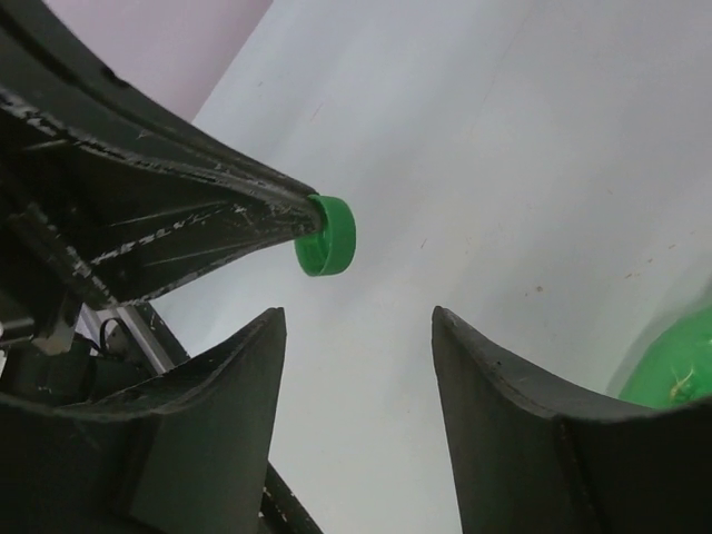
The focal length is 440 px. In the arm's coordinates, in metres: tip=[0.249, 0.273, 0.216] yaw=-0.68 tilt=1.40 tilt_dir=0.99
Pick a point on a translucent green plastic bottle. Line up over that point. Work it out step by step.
Translucent green plastic bottle: pixel (673, 372)
Where the gripper would land: (508, 406)
Error right in the picture ≈ 0.098 m
Error up in the picture ≈ 0.005 m
Picture right, in the arm's axes = (cos(yaw), sin(yaw)) = (cos(-0.68), sin(-0.68)) = (0.778, -0.629)
Picture up, in the arm's axes = (-sin(yaw), cos(yaw)) = (0.629, 0.778)
Move = error right × picture right + error up × picture up = 0.098 × (0.778, -0.629) + 0.005 × (0.629, 0.778) = (0.079, -0.058) m
Target = tip + move = (0.249, 0.273) + (0.079, -0.058) = (0.328, 0.215) m
Distance to move = √(0.079² + (-0.058)²) = 0.098 m
Already lined up (within 0.02 m)? 0.098 ≥ 0.02, so no
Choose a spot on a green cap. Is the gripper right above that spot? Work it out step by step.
Green cap: pixel (325, 253)
Where the gripper would land: (508, 406)
Error right in the picture ≈ -0.009 m
Error up in the picture ≈ 0.025 m
Picture right, in the arm's axes = (cos(yaw), sin(yaw)) = (cos(-0.68), sin(-0.68)) = (0.778, -0.629)
Picture up, in the arm's axes = (-sin(yaw), cos(yaw)) = (0.629, 0.778)
Move = error right × picture right + error up × picture up = -0.009 × (0.778, -0.629) + 0.025 × (0.629, 0.778) = (0.009, 0.025) m
Target = tip + move = (0.249, 0.273) + (0.009, 0.025) = (0.258, 0.298) m
Distance to move = √(0.009² + 0.025²) = 0.027 m
Lined up (within 0.02 m)? 0.027 ≥ 0.02, so no
